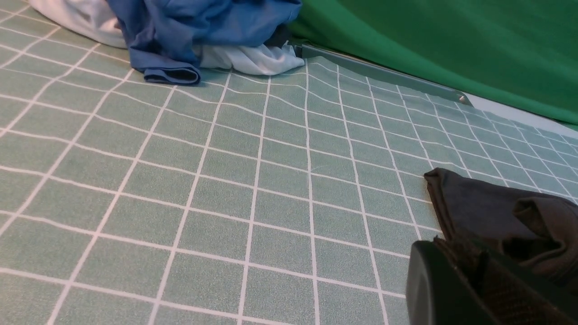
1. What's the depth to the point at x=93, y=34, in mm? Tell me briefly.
The depth of the point at x=93, y=34 is 478 mm.
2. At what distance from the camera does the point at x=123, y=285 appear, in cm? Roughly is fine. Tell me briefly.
Looking through the camera, the point at x=123, y=285 is about 26 cm away.
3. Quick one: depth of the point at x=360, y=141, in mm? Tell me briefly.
From where the picture was taken, the point at x=360, y=141 is about 467 mm away.
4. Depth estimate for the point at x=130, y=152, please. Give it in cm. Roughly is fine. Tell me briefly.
The point at x=130, y=152 lies at roughly 36 cm from the camera.
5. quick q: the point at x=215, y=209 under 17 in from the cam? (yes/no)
Yes
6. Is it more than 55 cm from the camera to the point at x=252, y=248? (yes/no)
No
